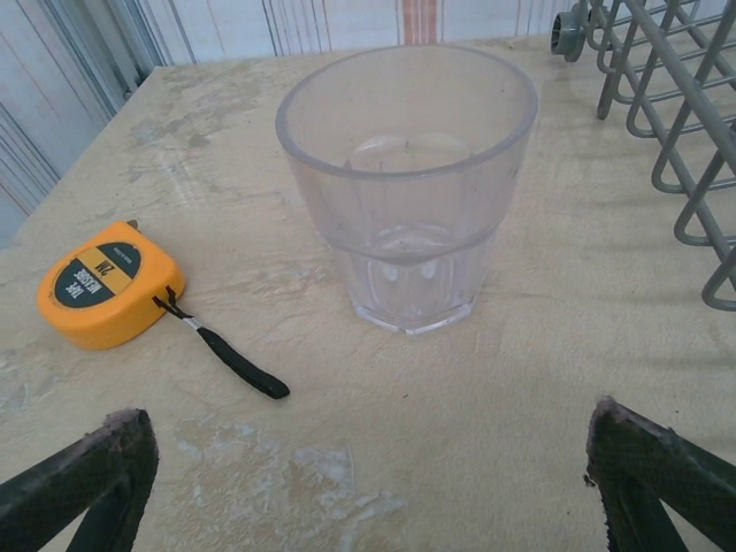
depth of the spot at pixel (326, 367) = 18.7 cm.
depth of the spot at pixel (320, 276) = 22.0 cm.
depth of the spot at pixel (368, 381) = 18.0 cm.
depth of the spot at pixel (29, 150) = 35.7 cm.
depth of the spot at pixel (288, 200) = 26.2 cm.
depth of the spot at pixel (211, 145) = 31.4 cm.
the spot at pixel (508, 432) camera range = 16.0 cm.
